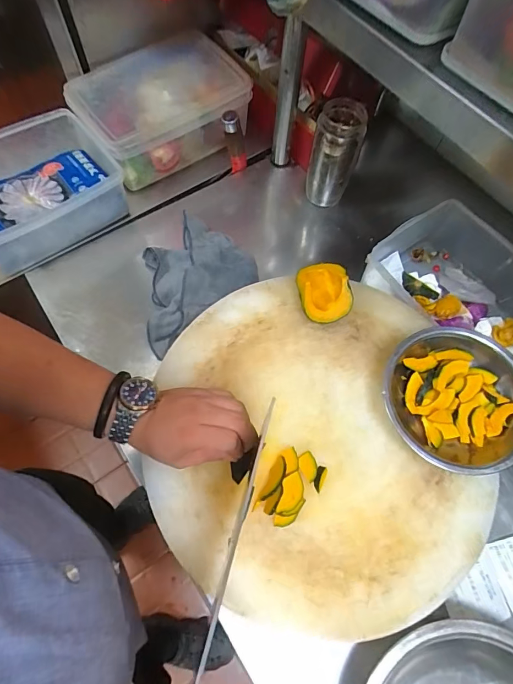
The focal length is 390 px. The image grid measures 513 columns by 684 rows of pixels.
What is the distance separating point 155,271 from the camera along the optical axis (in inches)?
24.81

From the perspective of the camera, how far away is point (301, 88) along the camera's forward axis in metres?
0.611

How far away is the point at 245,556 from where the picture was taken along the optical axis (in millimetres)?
409

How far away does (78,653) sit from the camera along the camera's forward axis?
242 mm

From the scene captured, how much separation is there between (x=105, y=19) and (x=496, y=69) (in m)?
0.603

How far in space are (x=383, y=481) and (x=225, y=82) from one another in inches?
24.88

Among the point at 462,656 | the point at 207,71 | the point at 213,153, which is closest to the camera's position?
the point at 462,656

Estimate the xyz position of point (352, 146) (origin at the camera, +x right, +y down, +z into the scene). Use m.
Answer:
(0.142, -0.290, 0.578)

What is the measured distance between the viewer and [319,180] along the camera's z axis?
64.9 centimetres

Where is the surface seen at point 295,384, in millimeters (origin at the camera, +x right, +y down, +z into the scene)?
(49, 53, 486)

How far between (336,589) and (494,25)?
0.569 meters

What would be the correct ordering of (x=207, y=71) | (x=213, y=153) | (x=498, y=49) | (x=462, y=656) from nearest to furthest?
(x=498, y=49) → (x=462, y=656) → (x=207, y=71) → (x=213, y=153)

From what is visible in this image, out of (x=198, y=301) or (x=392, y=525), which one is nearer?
(x=392, y=525)

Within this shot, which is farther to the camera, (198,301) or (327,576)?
(198,301)

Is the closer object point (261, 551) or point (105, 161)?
point (261, 551)

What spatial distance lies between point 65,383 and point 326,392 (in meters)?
0.293

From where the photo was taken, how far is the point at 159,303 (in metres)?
0.592

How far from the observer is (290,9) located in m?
0.433

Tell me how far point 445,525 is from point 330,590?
0.142 m

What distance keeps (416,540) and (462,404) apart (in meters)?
0.161

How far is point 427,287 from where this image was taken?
0.601m

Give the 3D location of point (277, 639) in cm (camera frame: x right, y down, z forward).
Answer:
(2.6, 36.8, 48.3)

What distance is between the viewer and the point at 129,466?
122.3cm
